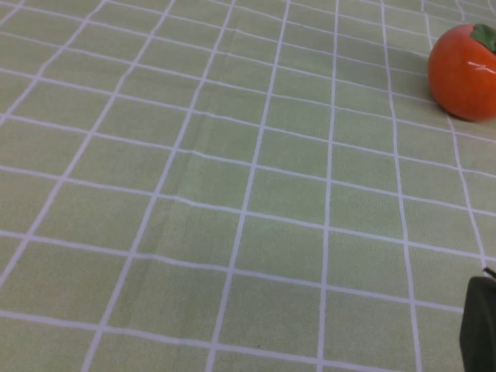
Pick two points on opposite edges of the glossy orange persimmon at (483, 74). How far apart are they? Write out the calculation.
Physical size ≈ 7.5 cm
Edge pixels: (483, 24), (483, 120)
Size in pixels = 120 - 24 = 96 px
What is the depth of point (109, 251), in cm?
21.3
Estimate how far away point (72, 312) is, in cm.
18.9
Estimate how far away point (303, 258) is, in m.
0.237
